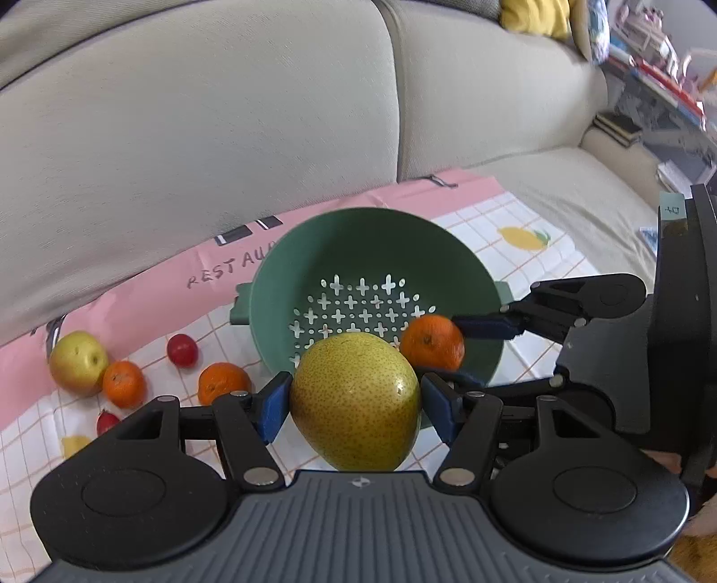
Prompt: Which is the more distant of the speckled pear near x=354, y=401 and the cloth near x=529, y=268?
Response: the cloth

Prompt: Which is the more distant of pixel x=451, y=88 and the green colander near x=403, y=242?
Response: pixel x=451, y=88

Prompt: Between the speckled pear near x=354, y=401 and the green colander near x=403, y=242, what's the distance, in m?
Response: 0.203 m

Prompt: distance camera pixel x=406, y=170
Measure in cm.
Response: 51.8 cm

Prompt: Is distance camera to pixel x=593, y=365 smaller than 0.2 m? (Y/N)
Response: Y

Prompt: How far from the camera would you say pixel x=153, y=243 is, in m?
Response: 0.340 m

